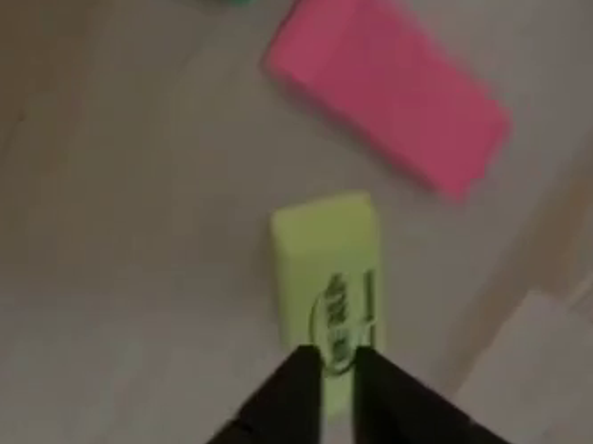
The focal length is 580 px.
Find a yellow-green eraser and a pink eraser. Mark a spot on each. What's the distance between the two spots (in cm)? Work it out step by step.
Yellow-green eraser: at (326, 280), depth ~ 12.1 cm
Pink eraser: at (389, 102), depth ~ 10.7 cm
Offset across the image ~ 3.5 cm
Depth offset = 12.1 - 10.7 = 1.4 cm
Straight-line distance = sqrt(offset across the image**2 + depth offset**2) = sqrt(3.5**2 + 1.4**2) = 3.8 cm
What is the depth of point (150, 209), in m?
0.101
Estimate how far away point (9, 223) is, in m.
0.093
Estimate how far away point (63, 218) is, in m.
0.096
